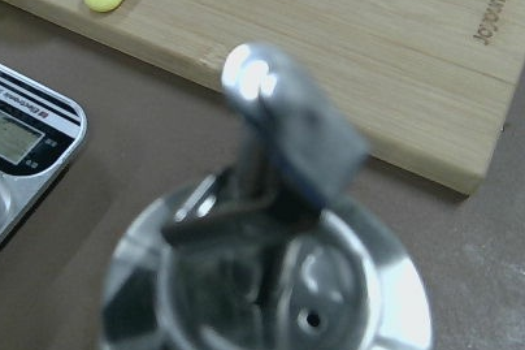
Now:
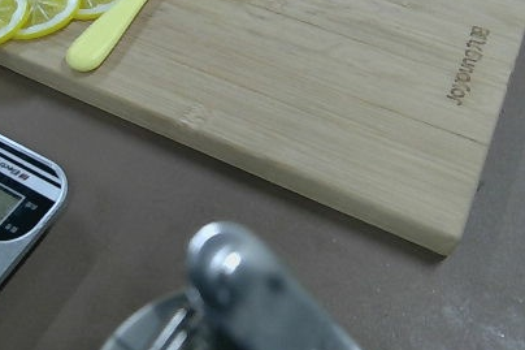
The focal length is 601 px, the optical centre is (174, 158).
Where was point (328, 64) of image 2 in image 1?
[351, 4]
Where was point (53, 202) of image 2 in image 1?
[73, 139]
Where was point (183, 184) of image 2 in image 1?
[203, 124]
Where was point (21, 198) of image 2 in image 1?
[41, 135]
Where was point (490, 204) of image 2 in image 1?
[515, 145]
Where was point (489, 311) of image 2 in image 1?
[511, 249]
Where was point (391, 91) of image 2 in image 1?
[416, 31]
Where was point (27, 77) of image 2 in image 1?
[45, 19]
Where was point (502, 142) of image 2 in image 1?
out of view
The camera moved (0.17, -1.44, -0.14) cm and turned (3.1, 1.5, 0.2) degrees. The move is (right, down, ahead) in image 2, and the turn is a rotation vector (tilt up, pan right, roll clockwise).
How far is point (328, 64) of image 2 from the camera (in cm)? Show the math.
Same point in image 1: (351, 4)
Lens distortion: small
Without the rotation = (351, 4) rotated by (-3.1, -1.5, -0.2) degrees = (332, 39)
Shift in y = 39 − 64 = -25 px
Pixels from centre = 39 − 158 = -119 px
Depth = (focal length × move down − pixels from centre × move ahead) ÷ shift = (601 × (-1.44) − (-119) × (-0.14)) ÷ (-25) = (-865.44 − 16.66) ÷ (-25) = -882.1 ÷ (-25) = 35.3 cm
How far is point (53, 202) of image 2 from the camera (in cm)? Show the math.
Same point in image 1: (73, 139)
Lens distortion: small
Without the rotation = (73, 139) rotated by (-3.1, -1.5, -0.2) degrees = (57, 172)
Shift in y = 172 − 202 = -30 px
Pixels from centre = 172 − 158 = 14 px
Depth = (focal length × move down − pixels from centre × move ahead) ÷ shift = (601 × (-1.44) − 14 × (-0.14)) ÷ (-30) = (-865.44 − (-1.96)) ÷ (-30) = -863.48 ÷ (-30) = 28.8 cm
